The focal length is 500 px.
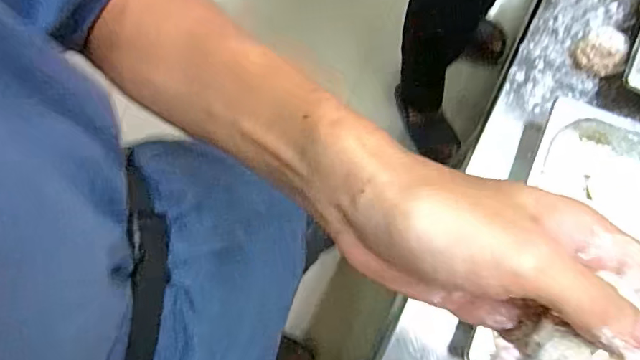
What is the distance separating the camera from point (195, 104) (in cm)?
28.8

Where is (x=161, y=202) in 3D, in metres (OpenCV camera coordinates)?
(-0.129, 0.019, 0.418)

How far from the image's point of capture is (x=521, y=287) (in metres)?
0.17

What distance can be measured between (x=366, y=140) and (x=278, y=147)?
52mm

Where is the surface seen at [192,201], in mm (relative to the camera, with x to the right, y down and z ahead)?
(-108, 19, 436)

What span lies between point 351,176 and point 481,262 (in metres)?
0.06

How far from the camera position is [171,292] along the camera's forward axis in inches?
16.43

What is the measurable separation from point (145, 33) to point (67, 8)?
40mm

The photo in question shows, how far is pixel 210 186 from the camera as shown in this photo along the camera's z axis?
461 millimetres

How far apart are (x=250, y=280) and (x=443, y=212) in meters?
0.33

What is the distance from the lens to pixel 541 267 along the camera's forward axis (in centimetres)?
16.6

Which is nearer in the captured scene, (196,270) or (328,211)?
(328,211)

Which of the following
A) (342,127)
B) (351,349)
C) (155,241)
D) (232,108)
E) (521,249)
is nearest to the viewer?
(521,249)

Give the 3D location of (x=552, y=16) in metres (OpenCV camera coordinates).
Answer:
(0.318, -0.222, 0.666)

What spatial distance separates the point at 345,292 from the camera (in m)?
1.52

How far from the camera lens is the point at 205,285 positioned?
0.43 m

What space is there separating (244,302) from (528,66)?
1.533 ft

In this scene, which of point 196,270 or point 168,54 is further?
point 196,270

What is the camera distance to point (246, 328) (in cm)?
48.0

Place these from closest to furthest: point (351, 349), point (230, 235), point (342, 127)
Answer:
point (342, 127), point (230, 235), point (351, 349)

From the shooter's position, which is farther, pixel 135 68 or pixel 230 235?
pixel 230 235

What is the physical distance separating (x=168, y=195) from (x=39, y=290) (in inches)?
6.74

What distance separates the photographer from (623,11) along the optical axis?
26.08 inches
